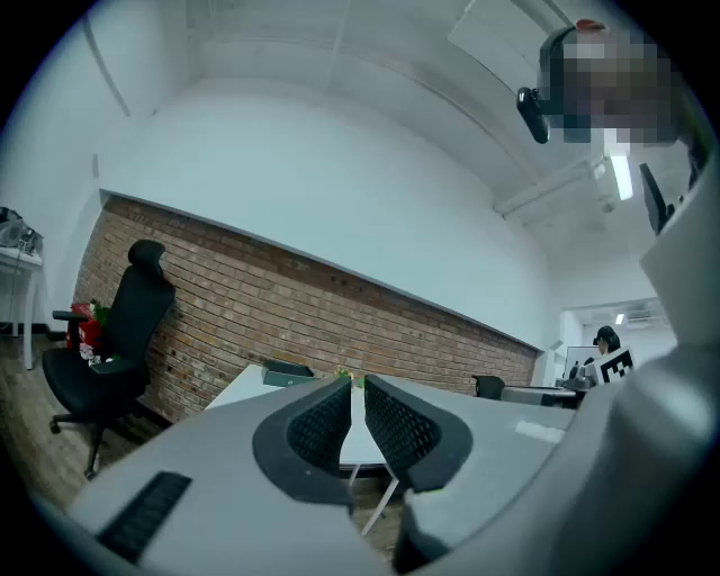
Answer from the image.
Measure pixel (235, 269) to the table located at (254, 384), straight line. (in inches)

approx. 26.6 inches

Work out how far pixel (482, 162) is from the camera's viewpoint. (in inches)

approx. 58.8 inches

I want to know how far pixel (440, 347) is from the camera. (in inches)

approx. 49.8 inches

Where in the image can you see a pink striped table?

not visible

